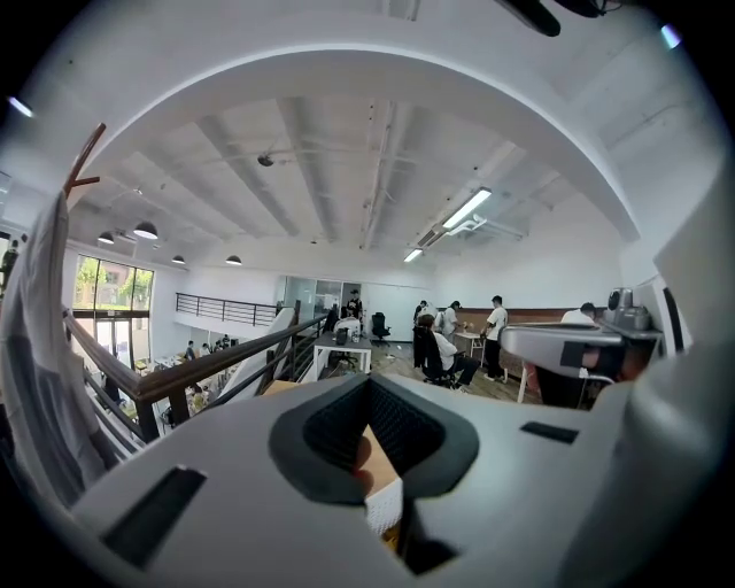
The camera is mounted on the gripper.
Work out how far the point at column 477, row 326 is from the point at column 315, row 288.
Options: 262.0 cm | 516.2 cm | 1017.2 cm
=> 516.2 cm
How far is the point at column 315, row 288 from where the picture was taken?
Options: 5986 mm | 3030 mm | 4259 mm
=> 5986 mm
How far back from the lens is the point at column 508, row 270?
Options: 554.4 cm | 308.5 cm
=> 308.5 cm
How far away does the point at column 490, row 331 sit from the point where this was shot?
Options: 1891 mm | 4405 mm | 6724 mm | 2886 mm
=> 2886 mm
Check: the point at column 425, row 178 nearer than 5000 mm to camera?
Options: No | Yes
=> Yes
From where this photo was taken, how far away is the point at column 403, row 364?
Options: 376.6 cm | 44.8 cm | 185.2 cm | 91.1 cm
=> 376.6 cm
